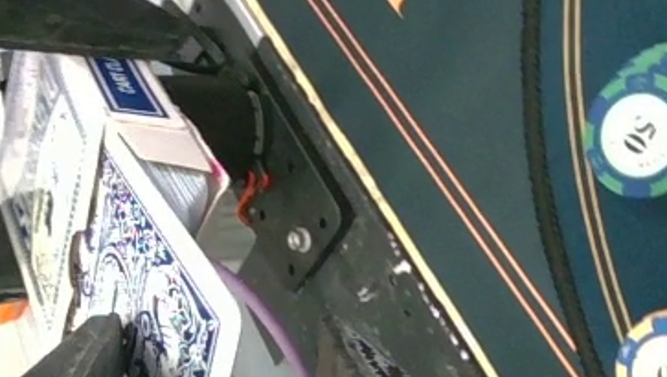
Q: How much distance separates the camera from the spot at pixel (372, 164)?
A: The spot at pixel (372, 164) sits about 40.4 centimeters away.
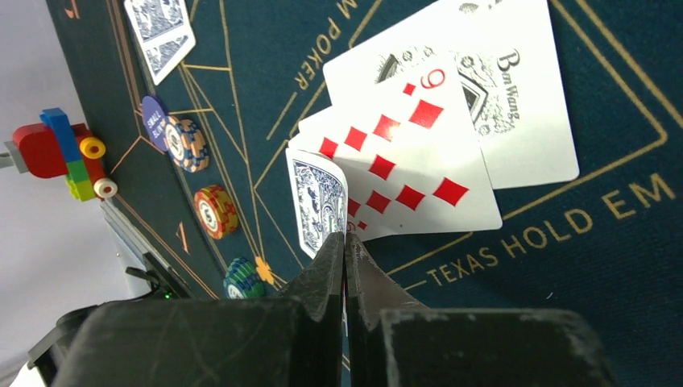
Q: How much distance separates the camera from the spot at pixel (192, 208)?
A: The spot at pixel (192, 208) sits about 32.6 centimeters away.
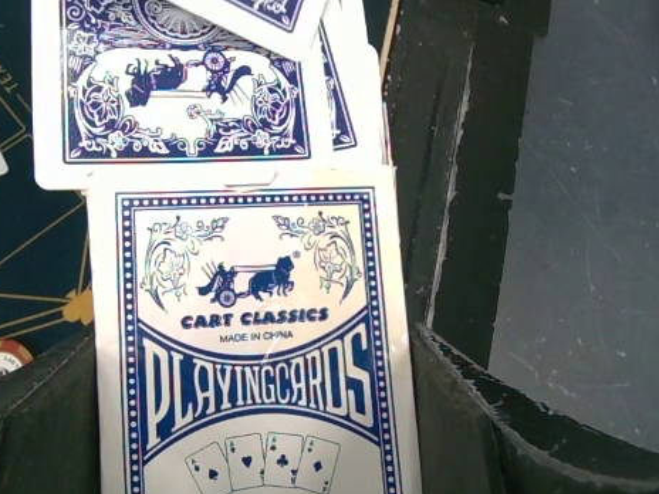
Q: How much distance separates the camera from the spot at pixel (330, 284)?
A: The spot at pixel (330, 284) sits about 12.7 centimeters away.
